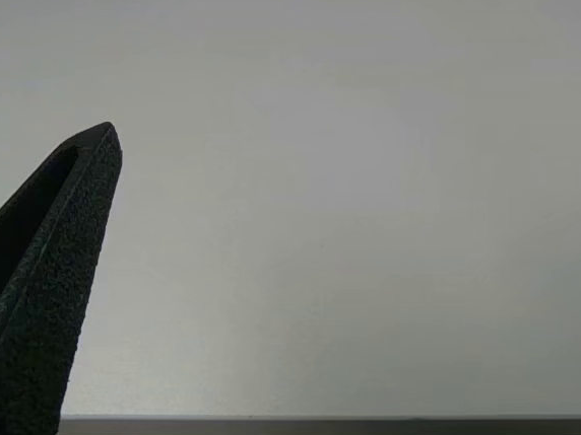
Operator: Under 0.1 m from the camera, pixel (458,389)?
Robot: nope
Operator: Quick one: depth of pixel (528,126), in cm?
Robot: 32.4 cm
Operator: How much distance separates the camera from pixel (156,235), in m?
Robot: 0.298 m
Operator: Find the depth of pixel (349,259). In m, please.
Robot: 0.282 m
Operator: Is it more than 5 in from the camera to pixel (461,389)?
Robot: yep
